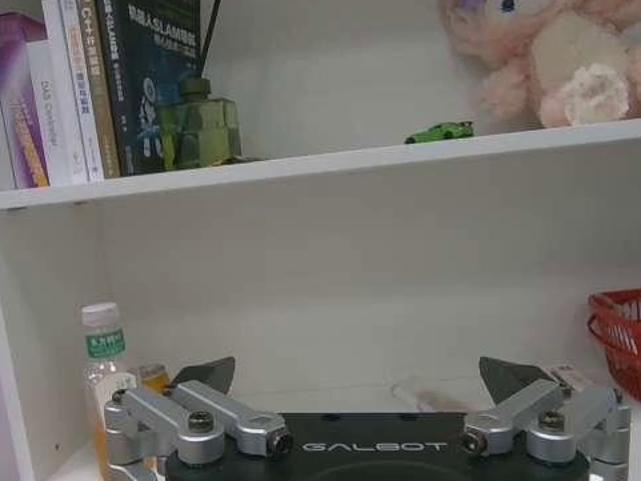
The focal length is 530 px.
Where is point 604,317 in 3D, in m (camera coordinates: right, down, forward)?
(0.370, 0.101, 0.671)

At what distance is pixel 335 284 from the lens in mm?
794

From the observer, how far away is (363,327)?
79.7cm

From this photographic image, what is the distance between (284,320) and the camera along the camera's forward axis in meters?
0.808

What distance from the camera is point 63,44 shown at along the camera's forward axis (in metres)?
0.602

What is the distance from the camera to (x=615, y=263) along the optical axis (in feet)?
2.464

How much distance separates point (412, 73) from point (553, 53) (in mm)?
193

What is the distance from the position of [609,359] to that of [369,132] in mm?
464

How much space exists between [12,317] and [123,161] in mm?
220

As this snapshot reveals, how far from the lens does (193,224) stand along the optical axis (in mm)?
805

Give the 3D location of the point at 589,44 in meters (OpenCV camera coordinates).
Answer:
(0.319, -0.232, 0.612)

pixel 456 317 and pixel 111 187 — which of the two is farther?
pixel 456 317

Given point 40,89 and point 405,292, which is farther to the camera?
point 405,292

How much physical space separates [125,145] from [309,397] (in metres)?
0.441

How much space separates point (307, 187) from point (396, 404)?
1.105ft

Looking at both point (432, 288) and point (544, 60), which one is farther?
point (432, 288)

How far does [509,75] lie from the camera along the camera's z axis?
0.658m

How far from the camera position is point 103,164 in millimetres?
614

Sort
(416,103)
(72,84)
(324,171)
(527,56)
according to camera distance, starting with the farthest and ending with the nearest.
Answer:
(416,103)
(527,56)
(72,84)
(324,171)

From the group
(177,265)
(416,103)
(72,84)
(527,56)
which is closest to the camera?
(72,84)

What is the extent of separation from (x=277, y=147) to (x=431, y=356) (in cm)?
39.0

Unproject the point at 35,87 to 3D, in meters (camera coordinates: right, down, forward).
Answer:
(-0.332, -0.179, 0.617)

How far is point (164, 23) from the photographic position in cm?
68.6
